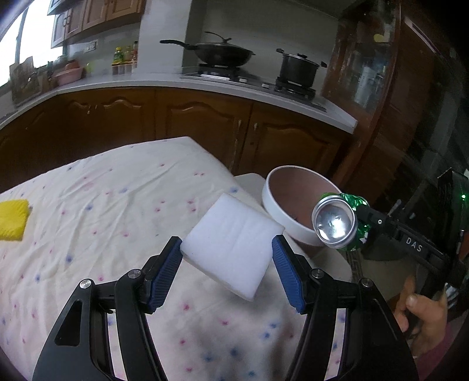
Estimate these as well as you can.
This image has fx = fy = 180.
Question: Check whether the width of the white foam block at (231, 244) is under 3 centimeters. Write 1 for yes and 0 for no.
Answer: 0

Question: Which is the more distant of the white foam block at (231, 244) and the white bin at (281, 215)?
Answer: the white bin

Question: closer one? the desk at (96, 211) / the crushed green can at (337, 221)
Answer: the crushed green can

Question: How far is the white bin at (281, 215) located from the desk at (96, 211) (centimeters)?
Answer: 30.3 centimeters

